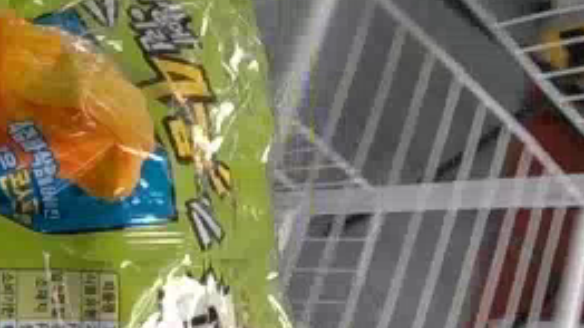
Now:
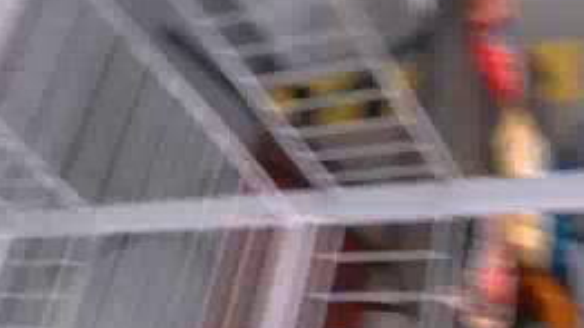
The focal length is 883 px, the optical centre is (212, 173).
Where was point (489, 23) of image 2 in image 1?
out of view
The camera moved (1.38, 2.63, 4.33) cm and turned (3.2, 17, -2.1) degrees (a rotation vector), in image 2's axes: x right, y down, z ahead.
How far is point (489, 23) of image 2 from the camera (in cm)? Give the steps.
Same point in image 1: out of view, so can't triangulate
Estimated depth ~ 145.6 cm
